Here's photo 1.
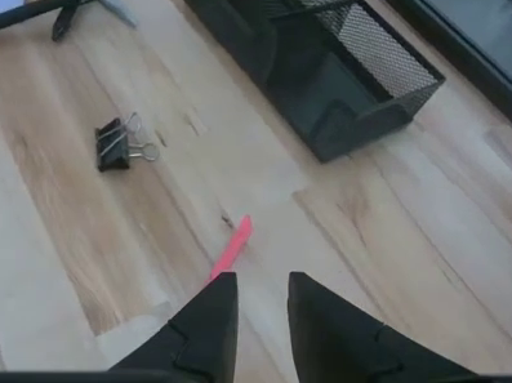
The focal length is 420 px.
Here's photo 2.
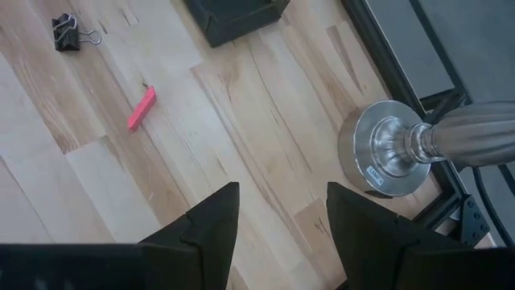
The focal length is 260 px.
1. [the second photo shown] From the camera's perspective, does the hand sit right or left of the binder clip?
right
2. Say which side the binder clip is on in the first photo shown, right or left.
left
